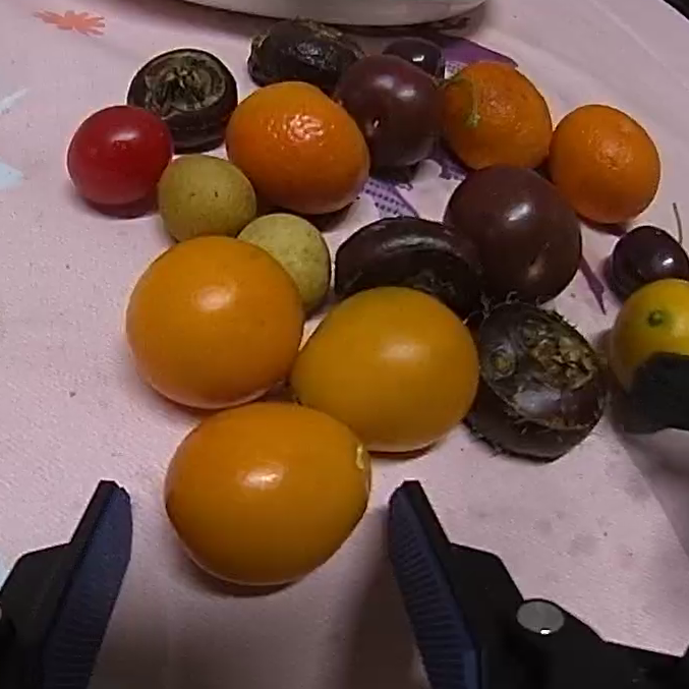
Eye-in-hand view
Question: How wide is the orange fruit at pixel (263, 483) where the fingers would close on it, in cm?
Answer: about 3.8 cm

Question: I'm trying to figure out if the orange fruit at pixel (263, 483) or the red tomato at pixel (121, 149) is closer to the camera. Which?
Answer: the orange fruit

